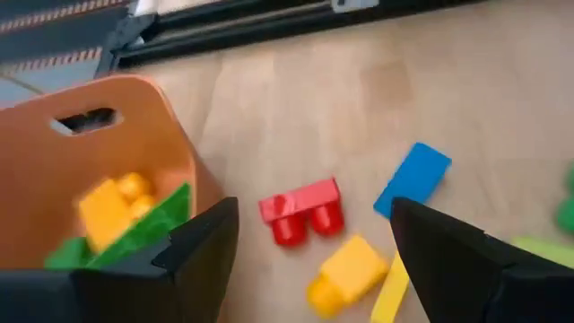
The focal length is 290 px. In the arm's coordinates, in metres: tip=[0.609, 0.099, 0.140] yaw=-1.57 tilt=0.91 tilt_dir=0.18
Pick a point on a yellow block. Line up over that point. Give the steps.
Yellow block: at (348, 270)
Spot straight below the gripper: (337, 268)
Gap right in the image ≈ 0.007 m
Gap up in the image ≈ -0.001 m
Image right, in the arm's axes = (cos(yaw), sin(yaw)) = (cos(-1.57), sin(-1.57)) = (0.001, -1.000)
Image up, in the arm's axes = (-sin(yaw), cos(yaw)) = (1.000, 0.001)
Move = gap right × image right + gap up × image up = 0.007 × (0.001, -1.000) + (-0.001) × (1.000, 0.001) = (-0.001, -0.007) m
Goal = tip + move = (0.609, 0.099) + (-0.001, -0.007) = (0.608, 0.092) m
Distance to move = √((-0.001)² + (-0.007)²) = 0.007 m
Lined up before the move (within 0.02 m)? 0.007 < 0.02, so yes
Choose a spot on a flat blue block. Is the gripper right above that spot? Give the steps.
Flat blue block: at (413, 178)
Spot straight below the gripper: (337, 268)
Gap right in the image ≈ 0.062 m
Gap up in the image ≈ 0.065 m
Image right, in the arm's axes = (cos(yaw), sin(yaw)) = (cos(-1.57), sin(-1.57)) = (0.001, -1.000)
Image up, in the arm's axes = (-sin(yaw), cos(yaw)) = (1.000, 0.001)
Move = gap right × image right + gap up × image up = 0.062 × (0.001, -1.000) + 0.065 × (1.000, 0.001) = (0.065, -0.062) m
Goal = tip + move = (0.609, 0.099) + (0.065, -0.062) = (0.674, 0.037) m
Distance to move = √(0.065² + (-0.062)²) = 0.090 m
Lined up (within 0.02 m)? 0.090 ≥ 0.02, so no
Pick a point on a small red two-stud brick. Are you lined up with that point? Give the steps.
Small red two-stud brick: at (302, 208)
Spot straight below the gripper: (337, 268)
Gap right in the image ≈ -0.023 m
Gap up in the image ≈ 0.045 m
Image right, in the arm's axes = (cos(yaw), sin(yaw)) = (cos(-1.57), sin(-1.57)) = (0.001, -1.000)
Image up, in the arm's axes = (-sin(yaw), cos(yaw)) = (1.000, 0.001)
Move = gap right × image right + gap up × image up = -0.023 × (0.001, -1.000) + 0.045 × (1.000, 0.001) = (0.045, 0.023) m
Goal = tip + move = (0.609, 0.099) + (0.045, 0.023) = (0.654, 0.122) m
Distance to move = √(0.045² + 0.023²) = 0.051 m
Lined up (within 0.02 m)? 0.051 ≥ 0.02, so no
